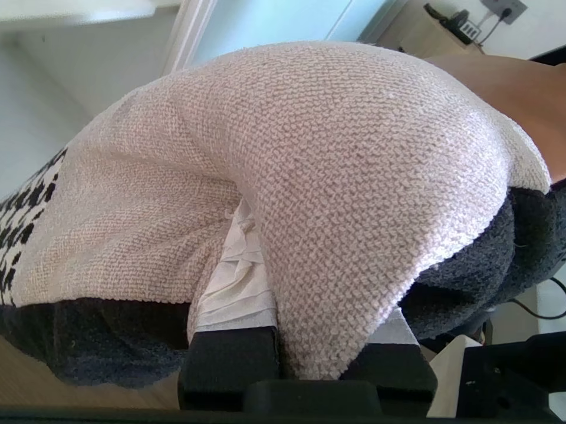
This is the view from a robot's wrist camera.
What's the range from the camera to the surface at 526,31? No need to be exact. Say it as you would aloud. one hundred seventy-eight centimetres
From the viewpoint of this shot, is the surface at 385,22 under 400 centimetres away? yes
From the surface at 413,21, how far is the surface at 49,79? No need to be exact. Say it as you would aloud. one hundred fifty-seven centimetres
